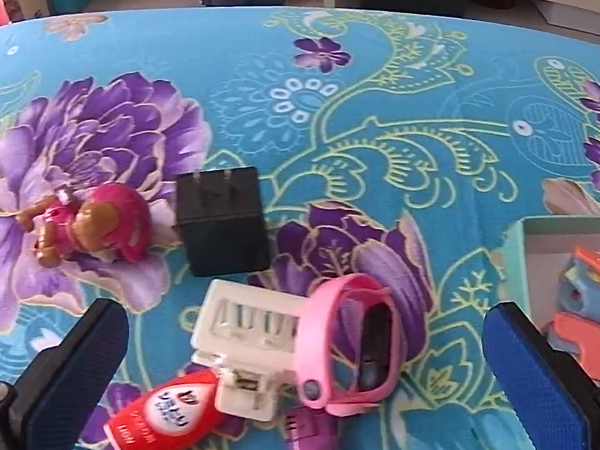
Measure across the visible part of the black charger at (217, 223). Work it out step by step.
True span ≈ 3.8 cm
Edge pixels: (175, 230), (263, 216)
Span in the image = √((263 − 175)² + (230 − 216)²) = 89 px
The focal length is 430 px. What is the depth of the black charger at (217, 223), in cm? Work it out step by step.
Depth = focal length × true span / span in the image = 430 × 3.8 / 89 = 18.4 cm
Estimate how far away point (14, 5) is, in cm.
102.7
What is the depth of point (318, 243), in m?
0.22
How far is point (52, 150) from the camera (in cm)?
26.2
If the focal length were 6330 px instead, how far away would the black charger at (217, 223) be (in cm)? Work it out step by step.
Depth = focal length × true span / span in the image = 6330 × 3.8 / 89 = 270.3 cm
